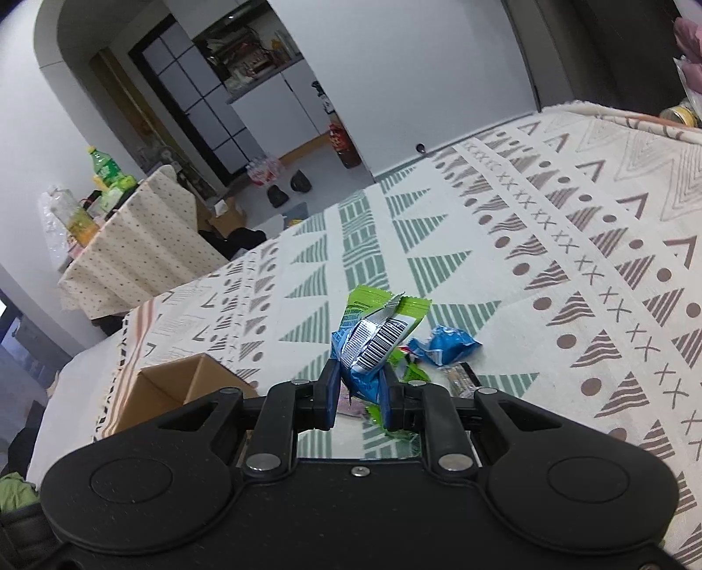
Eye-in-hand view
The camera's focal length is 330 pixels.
> Quick one: the spot at <175, 161> or the spot at <425, 149>, which is farther out from the camera? Reply in plain English.
Probably the spot at <175, 161>.
> Pick the nearer of the spot at <388, 65> and the spot at <345, 166>. Reply in plain English.
The spot at <388, 65> is closer to the camera.
> Depth reading at the spot at <121, 118>? Reply in plain English.
The camera is 2.23 m from the spot at <121, 118>.
> Less than 2.4 m from the camera: is that where the spot at <437, 85> is? Answer yes or no.
yes
> Is it more than 0.3 m from the camera to the spot at <586, 345>? Answer yes or no.
no
> what's the real distance the spot at <437, 85> to the spot at <121, 118>
Reply in plain English.
Looks like 2.96 m.
